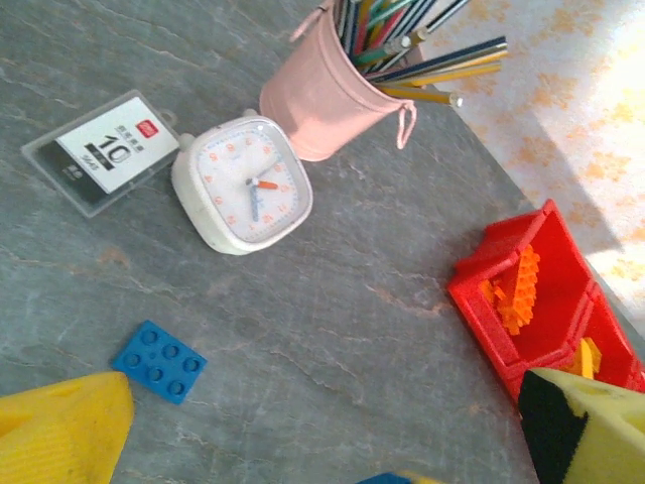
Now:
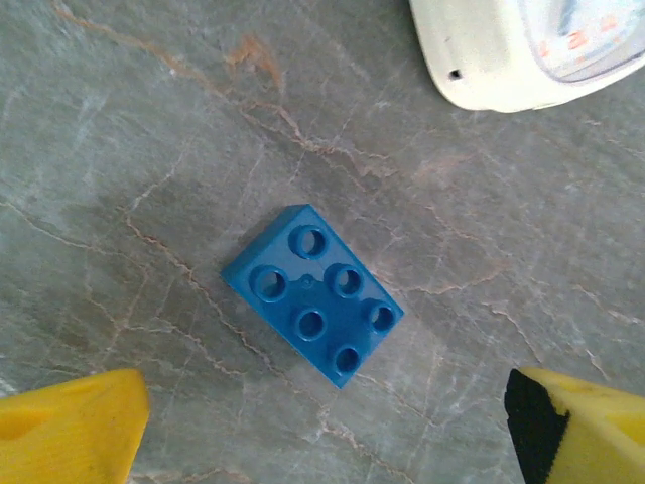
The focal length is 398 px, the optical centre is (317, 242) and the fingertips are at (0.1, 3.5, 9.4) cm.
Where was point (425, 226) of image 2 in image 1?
[220, 316]
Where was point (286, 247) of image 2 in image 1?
[139, 342]
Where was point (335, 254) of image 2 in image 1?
[164, 339]
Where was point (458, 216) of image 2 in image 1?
[238, 307]
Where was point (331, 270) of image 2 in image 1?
[164, 348]
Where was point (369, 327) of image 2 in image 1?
[187, 370]
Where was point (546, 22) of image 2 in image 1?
[247, 216]
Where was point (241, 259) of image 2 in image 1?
[118, 353]
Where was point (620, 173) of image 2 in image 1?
[331, 264]
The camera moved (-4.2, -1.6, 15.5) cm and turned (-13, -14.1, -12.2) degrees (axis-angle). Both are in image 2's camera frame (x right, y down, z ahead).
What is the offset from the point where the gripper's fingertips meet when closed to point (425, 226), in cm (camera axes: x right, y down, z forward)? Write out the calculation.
Same point in image 1: (220, 316)
Lens distortion: small
With the camera's turn undone = (220, 316) rotated by (13, 14.1, 12.2) degrees = (317, 213)
Disparity in x = 317 - 425 = -108 px
Pixels from centre = 317 - 317 = 0 px
Depth = (focal length * move right - pixels from centre * move ahead) / disparity = (398 * (-4.2) - 0 * 15.5) / (-108) = (-1671.6 - 0) / (-108) = -1671.6 / (-108) = 15.5 cm
Right of the camera = (x - centre x) * depth / focal length = (425 - 317) * 15.5 / 398 = 4.2 cm
Down from the camera = (y - centre y) * depth / focal length = (226 - 242) * 15.5 / 398 = -0.6 cm
From the fingertips = (right, down, depth) - fingertips = (4.2, -0.6, 15.5) - (0.1, 3.5, 9.4) = (4.1, -4.1, 6.1) cm
Between the fingers? no
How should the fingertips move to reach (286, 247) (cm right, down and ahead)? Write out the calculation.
Same point in image 1: (139, 342)
Lens distortion: too large to triangulate
Estimated depth: about 11.0 cm
Right of the camera = (x - centre x) * depth / focal length = (286 - 317) * 11.0 / 398 = -0.9 cm
Down from the camera = (y - centre y) * depth / focal length = (247 - 242) * 11.0 / 398 = 0.1 cm
From the fingertips = (right, down, depth) - fingertips = (-0.9, 0.1, 11.0) - (0.1, 3.5, 9.4) = (-1.0, -3.4, 1.6) cm
Between the fingers? no
